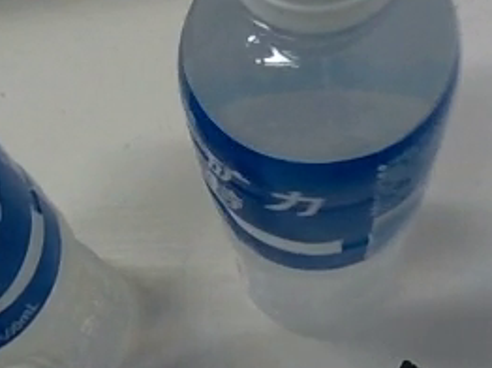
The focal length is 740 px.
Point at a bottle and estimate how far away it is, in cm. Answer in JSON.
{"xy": [320, 36], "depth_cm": 13.6}
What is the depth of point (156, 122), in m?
0.34
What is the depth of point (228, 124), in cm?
15.8
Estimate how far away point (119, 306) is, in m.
0.30
